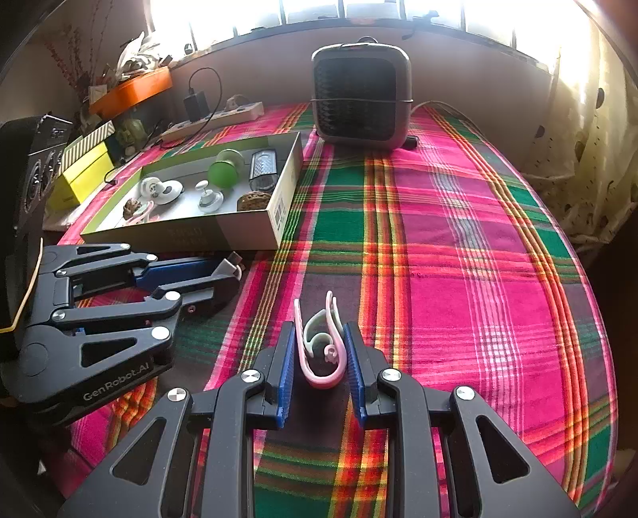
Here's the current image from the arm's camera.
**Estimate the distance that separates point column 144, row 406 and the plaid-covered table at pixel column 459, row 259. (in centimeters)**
Around 22.6 centimeters.

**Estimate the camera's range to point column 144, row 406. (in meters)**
Around 0.103 meters.

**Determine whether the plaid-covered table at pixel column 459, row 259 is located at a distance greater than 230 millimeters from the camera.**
No.

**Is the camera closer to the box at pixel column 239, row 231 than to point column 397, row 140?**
Yes.

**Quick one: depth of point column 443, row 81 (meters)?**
Around 0.377 meters.

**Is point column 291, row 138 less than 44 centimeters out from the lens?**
Yes.

